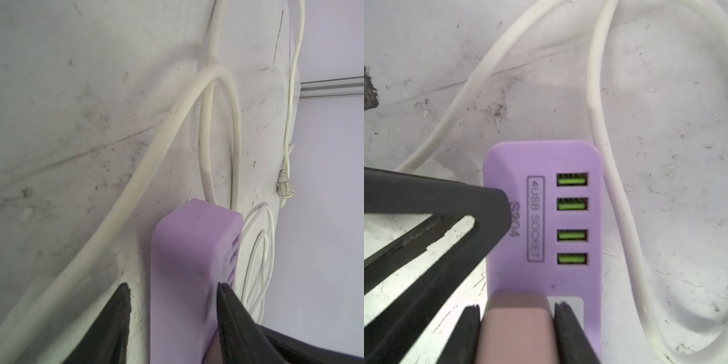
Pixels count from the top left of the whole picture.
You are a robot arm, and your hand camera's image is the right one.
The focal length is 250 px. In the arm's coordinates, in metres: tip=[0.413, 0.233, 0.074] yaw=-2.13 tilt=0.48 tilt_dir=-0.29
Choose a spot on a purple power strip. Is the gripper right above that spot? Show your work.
Purple power strip: at (509, 264)
Spot straight below the gripper: (511, 318)
Gap right in the image ~ -0.001 m
Gap up in the image ~ 0.017 m
Image right, in the arm's axes = (cos(yaw), sin(yaw)) = (cos(-2.13), sin(-2.13)) = (-0.531, -0.848)
Image up, in the arm's axes = (-sin(yaw), cos(yaw)) = (0.848, -0.531)
Move = gap right * image right + gap up * image up = -0.001 * (-0.531, -0.848) + 0.017 * (0.848, -0.531) = (0.015, -0.008) m
Goal = tip + move = (0.413, 0.233) + (0.015, -0.008) = (0.428, 0.225) m
Distance to move = sqrt(0.015**2 + (-0.008)**2) = 0.017 m
Lined up (within 0.02 m)? 0.017 < 0.02, so yes
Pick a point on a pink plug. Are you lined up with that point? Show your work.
Pink plug: at (515, 349)
Spot straight below the gripper: (511, 318)
Gap right in the image ~ 0.005 m
Gap up in the image ~ 0.005 m, ignoring height (the point only appears below the landing spot because of the viewpoint)
Image right, in the arm's axes = (cos(yaw), sin(yaw)) = (cos(-2.13), sin(-2.13)) = (-0.531, -0.848)
Image up, in the arm's axes = (-sin(yaw), cos(yaw)) = (0.848, -0.531)
Move = gap right * image right + gap up * image up = 0.005 * (-0.531, -0.848) + 0.005 * (0.848, -0.531) = (0.002, -0.007) m
Goal = tip + move = (0.413, 0.233) + (0.002, -0.007) = (0.415, 0.226) m
Distance to move = sqrt(0.002**2 + (-0.007)**2) = 0.007 m
Lined up (within 0.02 m)? 0.007 < 0.02, so yes
